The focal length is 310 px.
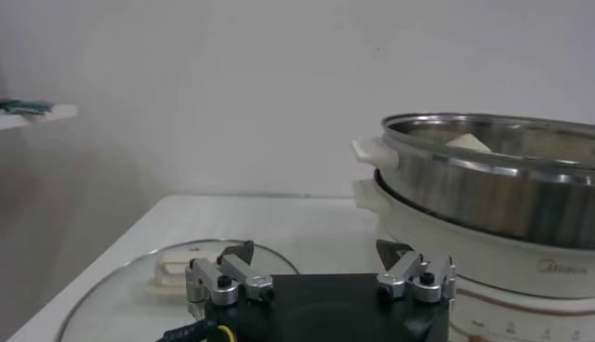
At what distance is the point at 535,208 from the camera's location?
0.246 meters

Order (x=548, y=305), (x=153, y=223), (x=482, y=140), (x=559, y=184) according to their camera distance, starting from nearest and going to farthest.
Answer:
(x=559, y=184), (x=548, y=305), (x=482, y=140), (x=153, y=223)

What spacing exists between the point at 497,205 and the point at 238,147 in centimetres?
52.6

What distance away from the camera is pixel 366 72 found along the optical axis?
624 mm

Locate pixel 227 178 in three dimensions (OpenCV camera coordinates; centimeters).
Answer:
(-16.7, 1.1, 70.0)

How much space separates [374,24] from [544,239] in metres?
0.492

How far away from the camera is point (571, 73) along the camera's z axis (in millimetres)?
614

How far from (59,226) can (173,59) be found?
509 mm

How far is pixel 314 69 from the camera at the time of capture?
2.047 ft

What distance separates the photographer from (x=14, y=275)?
31.24 inches

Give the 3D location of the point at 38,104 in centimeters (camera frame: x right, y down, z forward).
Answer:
(-41.6, -11.0, 48.0)

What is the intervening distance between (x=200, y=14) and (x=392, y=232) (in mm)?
542

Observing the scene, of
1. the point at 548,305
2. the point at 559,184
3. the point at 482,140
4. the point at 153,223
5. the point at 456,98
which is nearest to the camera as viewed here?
the point at 559,184

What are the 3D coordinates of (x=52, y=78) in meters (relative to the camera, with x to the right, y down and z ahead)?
(-0.522, -0.201, 0.636)

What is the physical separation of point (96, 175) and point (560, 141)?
885mm

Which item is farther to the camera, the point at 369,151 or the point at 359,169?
the point at 359,169

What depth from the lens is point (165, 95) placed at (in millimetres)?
644

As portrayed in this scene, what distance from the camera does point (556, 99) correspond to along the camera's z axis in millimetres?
632

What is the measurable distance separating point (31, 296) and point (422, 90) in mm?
1116

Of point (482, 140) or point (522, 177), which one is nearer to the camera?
point (522, 177)

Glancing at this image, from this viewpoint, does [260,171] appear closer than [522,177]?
No

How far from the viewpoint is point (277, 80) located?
0.632m

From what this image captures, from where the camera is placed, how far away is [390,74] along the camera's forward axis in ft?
2.051
